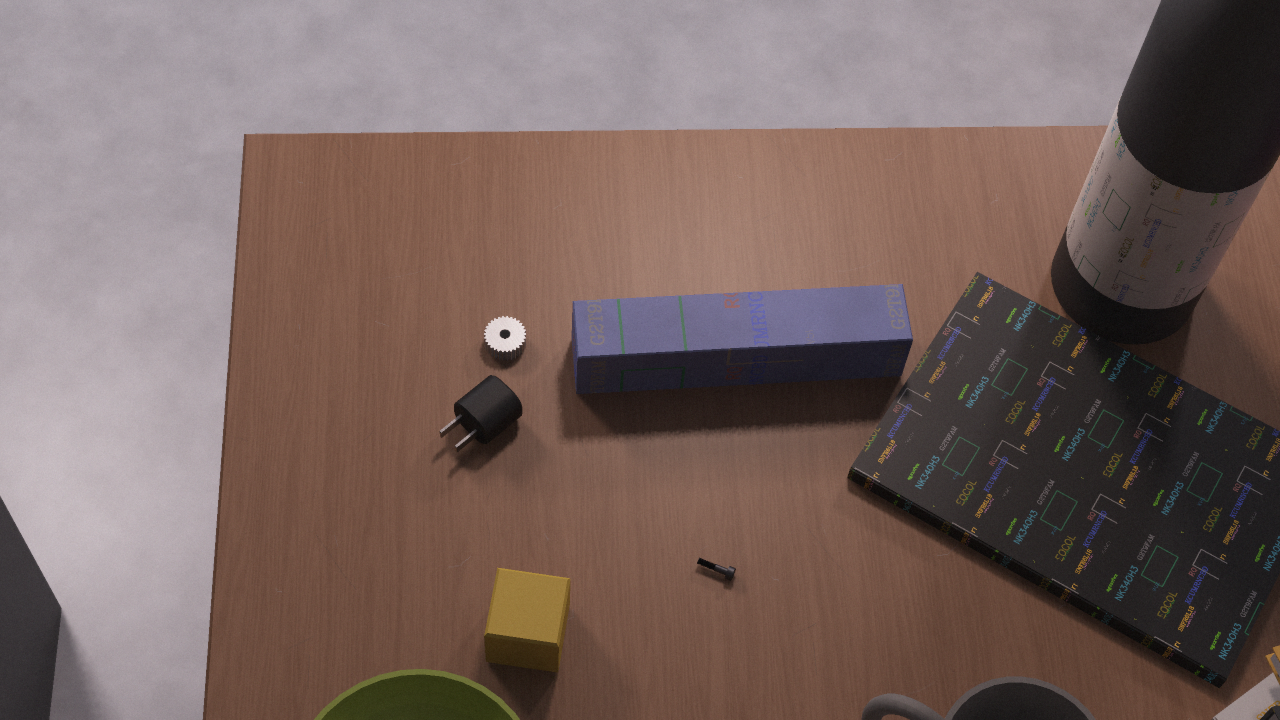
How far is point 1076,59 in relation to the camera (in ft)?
7.309

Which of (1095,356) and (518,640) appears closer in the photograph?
(518,640)

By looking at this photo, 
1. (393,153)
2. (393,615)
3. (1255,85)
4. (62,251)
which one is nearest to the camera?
(1255,85)

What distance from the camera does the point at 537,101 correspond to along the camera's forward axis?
2163 mm

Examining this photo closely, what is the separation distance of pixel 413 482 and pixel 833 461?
237mm

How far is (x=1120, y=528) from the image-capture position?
3.509 feet

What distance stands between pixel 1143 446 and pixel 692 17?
1.242m

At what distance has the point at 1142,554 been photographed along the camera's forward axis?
1.062 metres

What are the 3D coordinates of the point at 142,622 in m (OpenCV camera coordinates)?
(-0.471, 0.248, 1.832)

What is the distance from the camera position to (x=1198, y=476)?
3.569 ft

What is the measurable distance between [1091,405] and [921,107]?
1120 mm

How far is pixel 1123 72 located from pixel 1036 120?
130 mm

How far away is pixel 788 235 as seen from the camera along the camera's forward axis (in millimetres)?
1172

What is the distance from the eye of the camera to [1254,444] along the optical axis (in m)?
1.100

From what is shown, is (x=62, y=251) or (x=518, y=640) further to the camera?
(x=62, y=251)

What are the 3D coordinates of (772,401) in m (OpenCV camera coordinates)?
(0.076, 0.024, 1.114)

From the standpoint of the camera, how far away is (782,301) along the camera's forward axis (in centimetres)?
109.8
